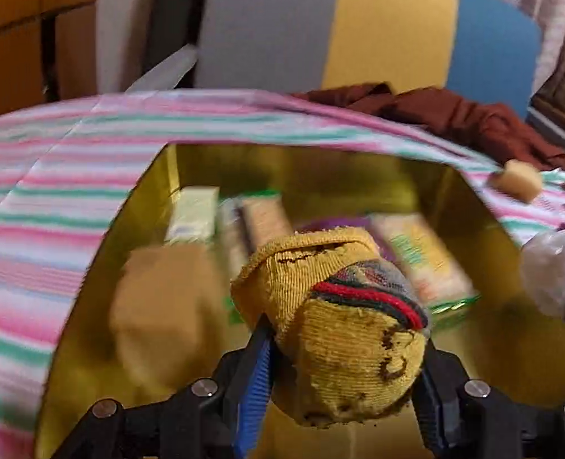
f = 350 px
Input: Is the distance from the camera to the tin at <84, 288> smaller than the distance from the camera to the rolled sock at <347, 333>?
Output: no
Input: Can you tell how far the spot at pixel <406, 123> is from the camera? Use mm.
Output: 508mm
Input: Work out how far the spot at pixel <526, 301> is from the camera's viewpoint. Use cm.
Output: 19.0cm
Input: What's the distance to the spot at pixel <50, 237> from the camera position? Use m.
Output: 0.259m
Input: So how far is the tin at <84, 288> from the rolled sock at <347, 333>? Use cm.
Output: 14.2cm
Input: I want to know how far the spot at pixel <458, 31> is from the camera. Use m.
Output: 0.845m
